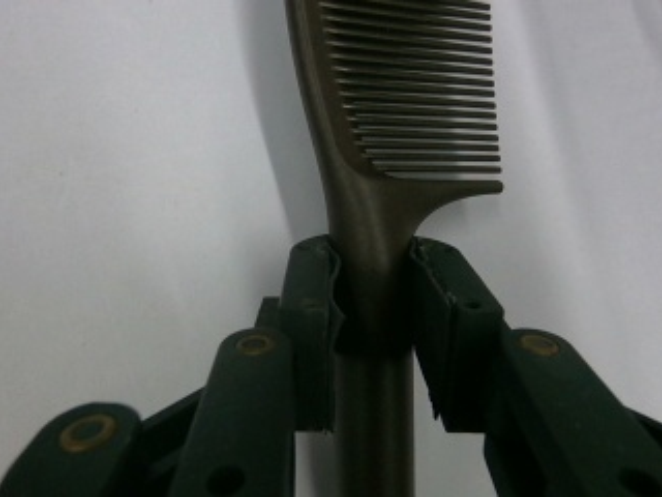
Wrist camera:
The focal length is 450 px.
Question: From this vantage point, how far off is the handle near (371, 222)? A rough figure will do.
Answer: 9 cm

Question: From this vantage point, how far off is point (536, 44)? A rough figure will do.
Answer: 12 cm

Question: From this vantage point, how far off is point (307, 311)? A rough figure will do.
Answer: 7 cm

